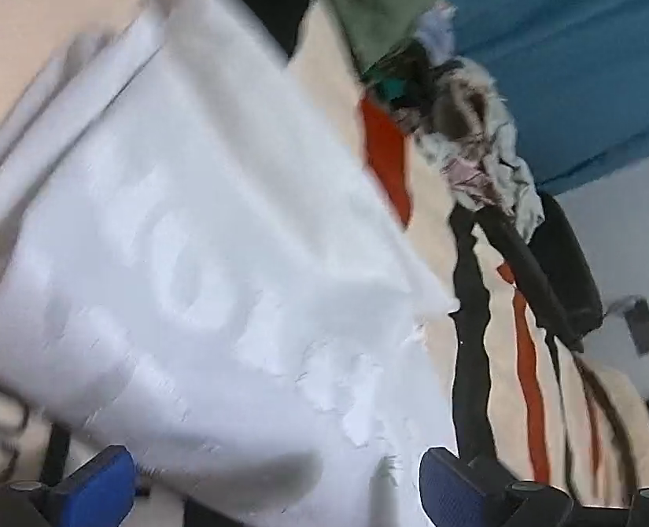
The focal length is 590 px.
[request] The spot at pixel (600, 273) — depth?
[reply] Roughly 1.89m from the viewpoint.
[request] What's the distance from my viewpoint to the spot at pixel (578, 159)?
[reply] 2.05m from the camera.
[request] Find which of the spot at pixel (315, 36) and the spot at pixel (642, 119) lies farther from the camera.
[reply] The spot at pixel (642, 119) is more distant.
[request] What distance is the spot at pixel (17, 86) from the camera at?
[reply] About 0.20m.
[request] what's the real distance the spot at pixel (642, 119) to the spot at pixel (264, 7)
[reply] Roughly 1.92m.
[request] the spot at pixel (566, 68) vs the spot at pixel (264, 7), which is further away
[reply] The spot at pixel (566, 68) is farther.
